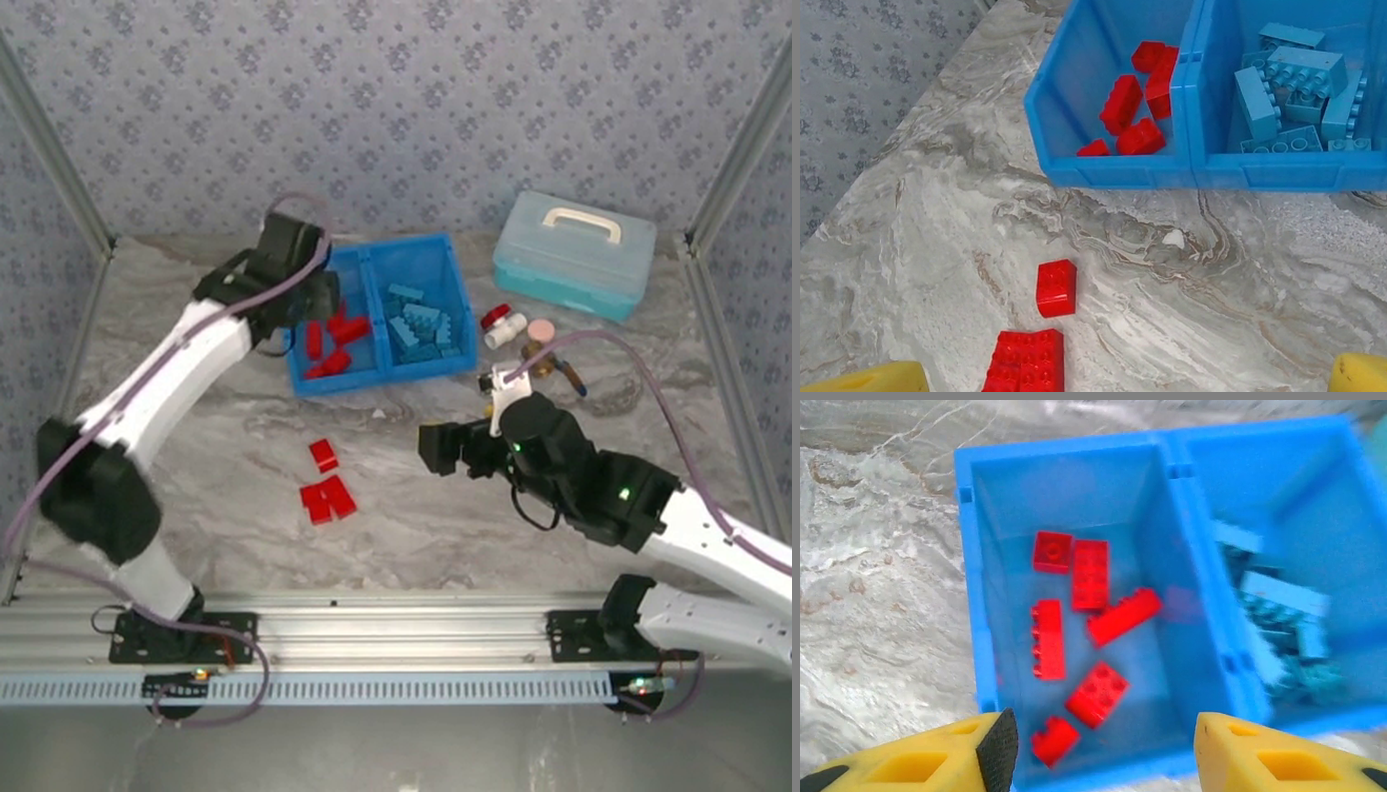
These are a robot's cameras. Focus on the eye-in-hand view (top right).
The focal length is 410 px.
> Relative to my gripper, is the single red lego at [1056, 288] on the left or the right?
left
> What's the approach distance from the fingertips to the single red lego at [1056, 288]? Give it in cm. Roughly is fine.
24
